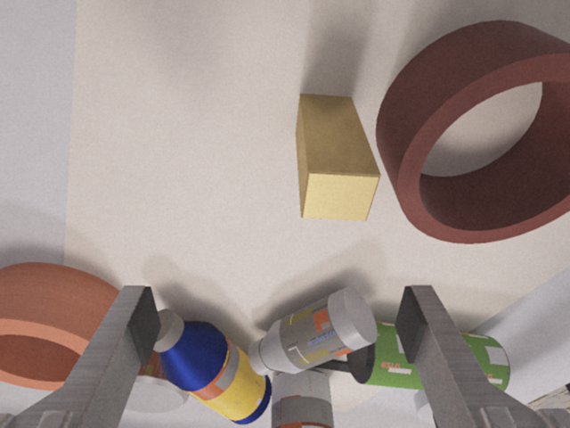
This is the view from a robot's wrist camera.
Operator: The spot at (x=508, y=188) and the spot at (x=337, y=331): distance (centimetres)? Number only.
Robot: 14.6
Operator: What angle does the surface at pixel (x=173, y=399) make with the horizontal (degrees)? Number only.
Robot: 0
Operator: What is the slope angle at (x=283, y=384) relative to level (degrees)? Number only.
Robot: 90
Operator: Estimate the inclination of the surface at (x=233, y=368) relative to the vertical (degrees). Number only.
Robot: 17
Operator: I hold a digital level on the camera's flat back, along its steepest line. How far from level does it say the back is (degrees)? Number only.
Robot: 41
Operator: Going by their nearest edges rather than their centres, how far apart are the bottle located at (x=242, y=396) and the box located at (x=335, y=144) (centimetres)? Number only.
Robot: 17.1
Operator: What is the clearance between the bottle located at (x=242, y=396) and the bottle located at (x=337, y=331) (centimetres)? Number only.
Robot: 1.1
